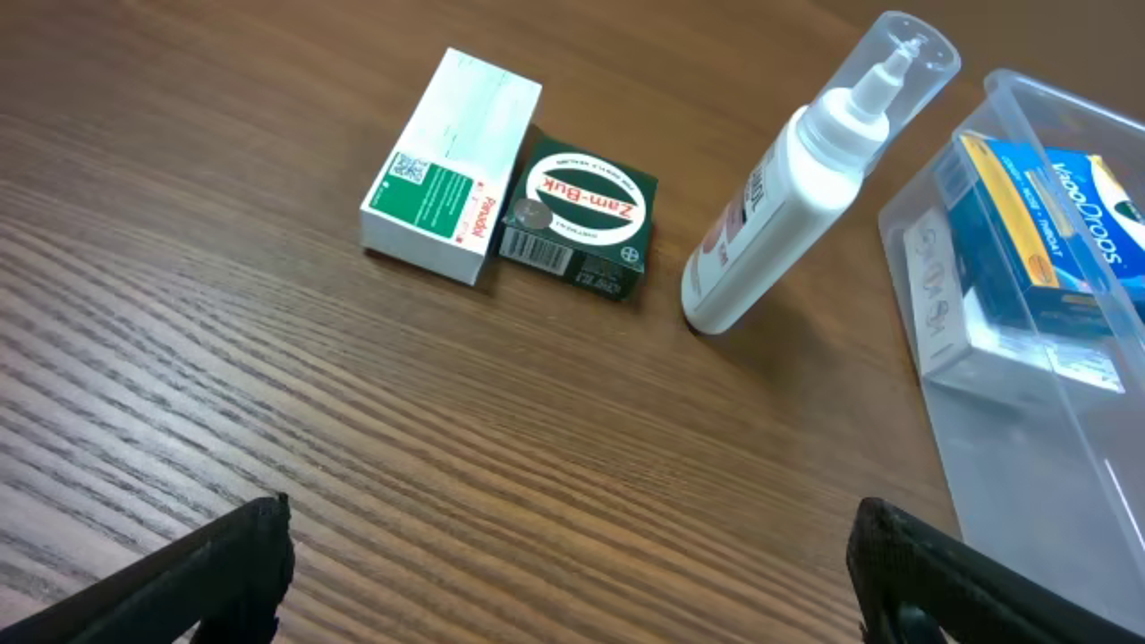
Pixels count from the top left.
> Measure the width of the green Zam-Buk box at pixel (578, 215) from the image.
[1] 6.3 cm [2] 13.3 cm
1
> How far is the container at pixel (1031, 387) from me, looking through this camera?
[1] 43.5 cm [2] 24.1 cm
2
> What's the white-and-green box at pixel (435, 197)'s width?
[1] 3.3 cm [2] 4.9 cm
2
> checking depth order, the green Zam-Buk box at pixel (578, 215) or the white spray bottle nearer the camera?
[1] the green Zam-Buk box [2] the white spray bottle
2
